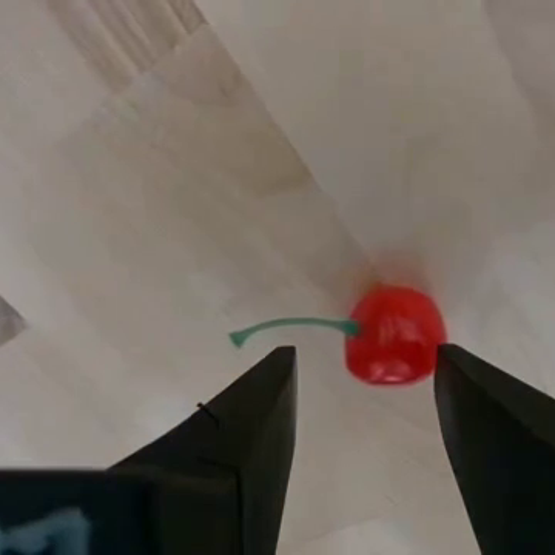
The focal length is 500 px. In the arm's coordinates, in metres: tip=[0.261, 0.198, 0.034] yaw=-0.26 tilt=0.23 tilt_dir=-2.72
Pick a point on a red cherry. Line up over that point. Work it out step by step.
Red cherry: pixel (392, 335)
Spot straight below the gripper: (376, 311)
Error right in the picture ≈ 0.004 m
Error up in the picture ≈ -0.004 m
Picture right, in the arm's axes = (cos(yaw), sin(yaw)) = (cos(-0.26), sin(-0.26)) = (0.966, -0.257)
Picture up, in the arm's axes = (-sin(yaw), cos(yaw)) = (0.257, 0.966)
Move = error right × picture right + error up × picture up = 0.004 × (0.966, -0.257) + (-0.004) × (0.257, 0.966) = (0.003, -0.005) m
New position = tip + move = (0.261, 0.198) + (0.003, -0.005) = (0.264, 0.193) m
Distance to move = √(0.003² + (-0.005)²) = 0.006 m
Lined up before moving (within 0.02 m)? 0.006 < 0.02, so yes
